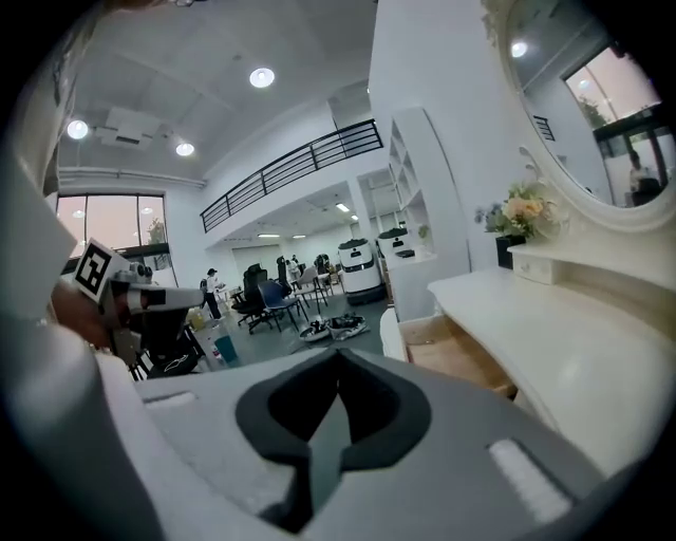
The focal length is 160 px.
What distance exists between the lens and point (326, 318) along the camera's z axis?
2465 mm

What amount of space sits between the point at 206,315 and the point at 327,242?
13.882 feet

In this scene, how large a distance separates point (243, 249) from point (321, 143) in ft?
13.668

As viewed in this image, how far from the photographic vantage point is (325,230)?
526.3 centimetres

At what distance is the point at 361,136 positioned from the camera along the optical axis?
295.9cm

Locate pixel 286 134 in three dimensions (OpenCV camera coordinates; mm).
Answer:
(-1292, -3418, 3287)

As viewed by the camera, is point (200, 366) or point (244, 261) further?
point (244, 261)

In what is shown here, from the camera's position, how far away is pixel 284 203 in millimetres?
3590

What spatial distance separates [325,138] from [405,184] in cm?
280.2

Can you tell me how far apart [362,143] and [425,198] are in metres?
3.037

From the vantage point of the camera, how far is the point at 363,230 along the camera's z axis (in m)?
3.196

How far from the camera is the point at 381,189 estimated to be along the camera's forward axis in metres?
4.156

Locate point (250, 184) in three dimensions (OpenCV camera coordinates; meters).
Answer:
(-2.306, -2.245, 3.682)

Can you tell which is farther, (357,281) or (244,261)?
(244,261)

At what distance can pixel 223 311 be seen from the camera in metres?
3.981

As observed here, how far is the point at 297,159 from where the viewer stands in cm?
332.5

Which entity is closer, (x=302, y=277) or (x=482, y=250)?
(x=482, y=250)

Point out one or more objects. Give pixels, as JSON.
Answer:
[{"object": "white worktop", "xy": [570, 318]}]
